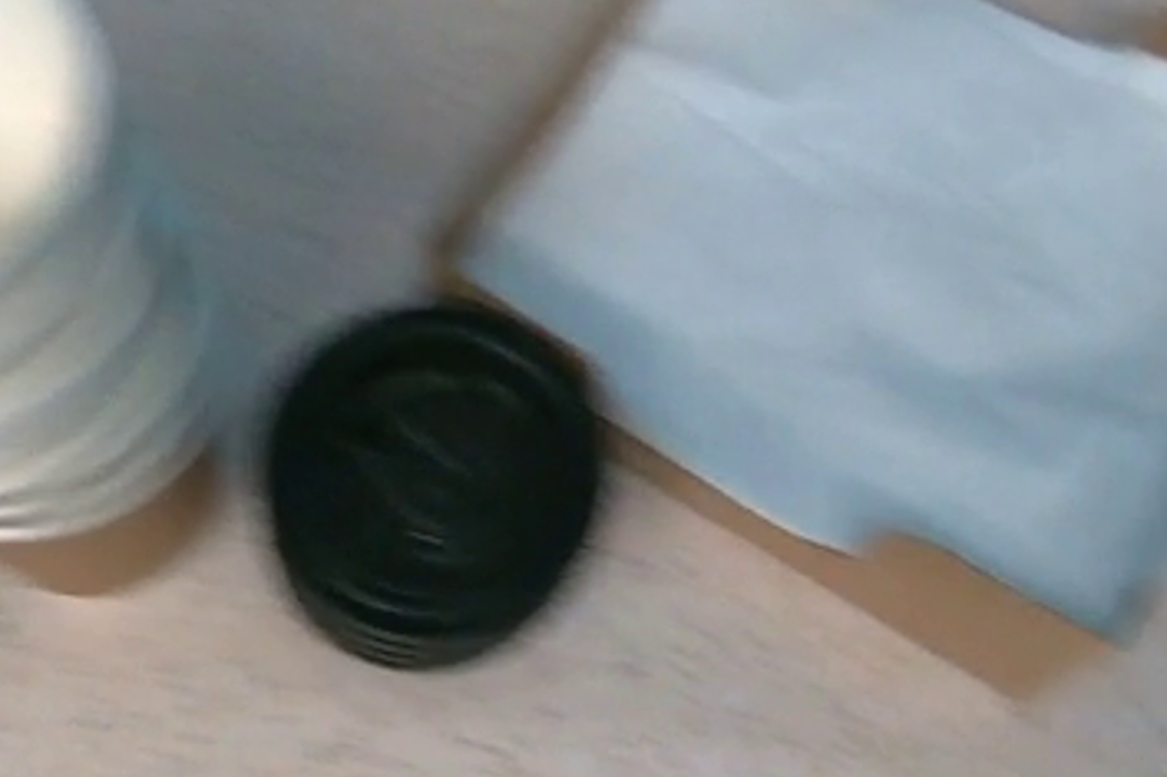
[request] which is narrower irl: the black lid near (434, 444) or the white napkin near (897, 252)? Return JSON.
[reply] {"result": "black lid"}
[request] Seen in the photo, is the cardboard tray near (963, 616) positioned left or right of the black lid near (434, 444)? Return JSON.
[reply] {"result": "right"}
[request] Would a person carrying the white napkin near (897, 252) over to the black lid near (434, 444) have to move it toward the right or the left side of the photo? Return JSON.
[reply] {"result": "left"}
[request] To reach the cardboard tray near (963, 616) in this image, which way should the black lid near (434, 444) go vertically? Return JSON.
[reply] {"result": "down"}
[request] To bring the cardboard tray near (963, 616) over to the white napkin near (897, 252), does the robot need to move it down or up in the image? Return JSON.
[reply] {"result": "up"}
